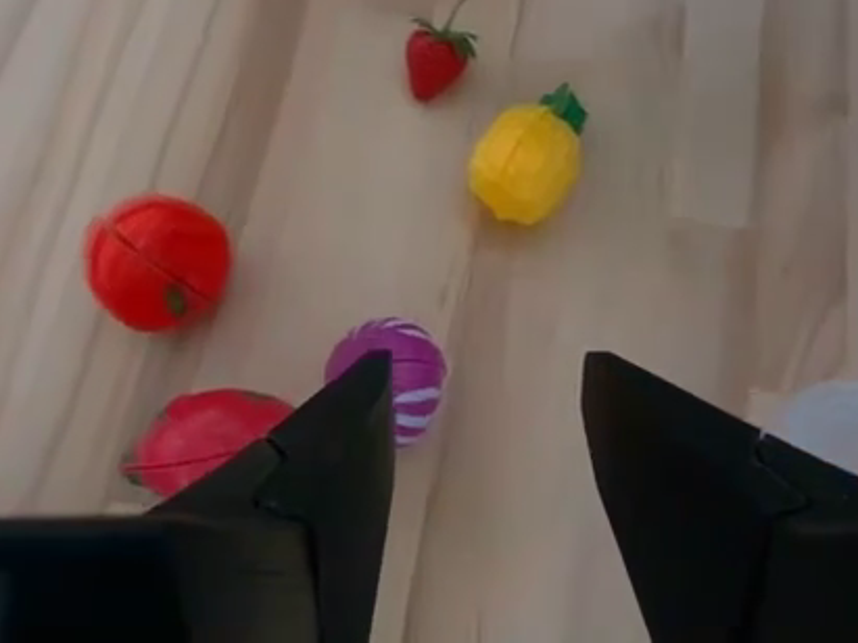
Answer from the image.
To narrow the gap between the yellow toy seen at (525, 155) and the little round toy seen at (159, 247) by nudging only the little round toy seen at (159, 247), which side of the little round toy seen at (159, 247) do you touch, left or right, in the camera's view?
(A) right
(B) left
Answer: (B) left
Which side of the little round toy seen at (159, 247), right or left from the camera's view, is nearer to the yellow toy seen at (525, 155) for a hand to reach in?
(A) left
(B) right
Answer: (B) right
